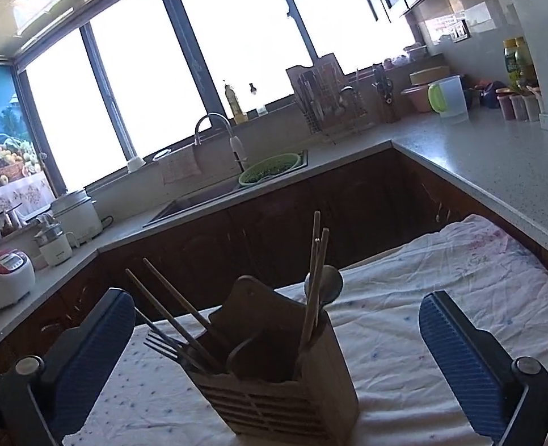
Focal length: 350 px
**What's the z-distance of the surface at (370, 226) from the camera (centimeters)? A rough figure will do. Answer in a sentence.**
In this image, the depth of the surface at (370, 226) is roughly 138 centimeters.

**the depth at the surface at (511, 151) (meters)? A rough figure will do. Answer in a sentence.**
From where the picture was taken, the surface at (511, 151) is about 0.64 meters away.

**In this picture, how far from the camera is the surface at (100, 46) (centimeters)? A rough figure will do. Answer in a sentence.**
The camera sees the surface at (100, 46) at a depth of 192 centimeters.

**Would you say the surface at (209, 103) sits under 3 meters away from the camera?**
Yep.

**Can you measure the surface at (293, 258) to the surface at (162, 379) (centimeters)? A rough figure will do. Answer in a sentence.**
Going straight from the surface at (293, 258) to the surface at (162, 379) covers 99 centimeters.

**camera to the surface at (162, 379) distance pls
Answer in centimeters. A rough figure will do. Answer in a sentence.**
In this image, the depth of the surface at (162, 379) is roughly 51 centimeters.

